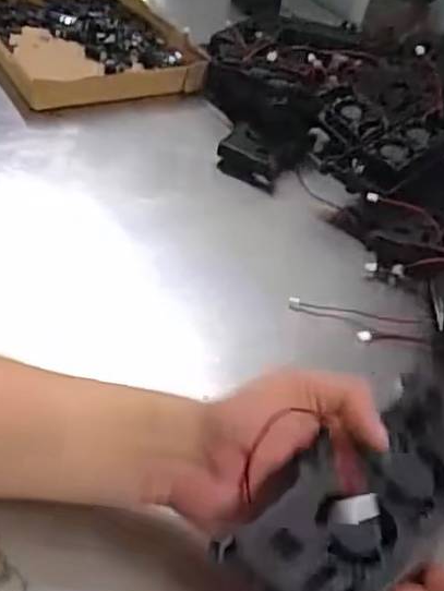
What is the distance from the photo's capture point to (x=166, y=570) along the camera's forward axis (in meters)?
0.41

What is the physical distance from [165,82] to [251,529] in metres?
0.59

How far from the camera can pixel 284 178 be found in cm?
72.2

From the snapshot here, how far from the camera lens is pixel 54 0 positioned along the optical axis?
3.149 ft

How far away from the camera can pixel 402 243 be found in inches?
25.38

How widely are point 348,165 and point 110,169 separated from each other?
233mm

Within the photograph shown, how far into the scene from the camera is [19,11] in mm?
916

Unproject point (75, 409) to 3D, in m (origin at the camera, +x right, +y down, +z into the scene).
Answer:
(-0.081, 0.063, 0.379)

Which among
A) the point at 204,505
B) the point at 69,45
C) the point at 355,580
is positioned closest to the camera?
the point at 355,580

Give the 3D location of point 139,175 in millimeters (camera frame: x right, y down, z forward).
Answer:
(-83, -120, 676)

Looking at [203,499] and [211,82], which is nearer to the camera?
[203,499]

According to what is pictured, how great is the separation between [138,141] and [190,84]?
0.429ft

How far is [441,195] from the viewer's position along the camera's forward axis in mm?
672

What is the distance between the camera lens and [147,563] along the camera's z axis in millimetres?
409

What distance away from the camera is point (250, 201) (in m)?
0.69

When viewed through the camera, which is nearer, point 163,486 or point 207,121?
point 163,486

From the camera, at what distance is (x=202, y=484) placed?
371 millimetres

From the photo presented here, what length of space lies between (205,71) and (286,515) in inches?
23.00

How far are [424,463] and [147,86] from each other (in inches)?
22.26

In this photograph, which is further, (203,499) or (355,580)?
(203,499)

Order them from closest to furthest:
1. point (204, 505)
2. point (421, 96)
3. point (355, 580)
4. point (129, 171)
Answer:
1. point (355, 580)
2. point (204, 505)
3. point (129, 171)
4. point (421, 96)

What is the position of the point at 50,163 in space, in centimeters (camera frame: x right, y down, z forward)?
(-17.2, -13.3, 66.7)

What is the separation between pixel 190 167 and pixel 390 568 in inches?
18.23
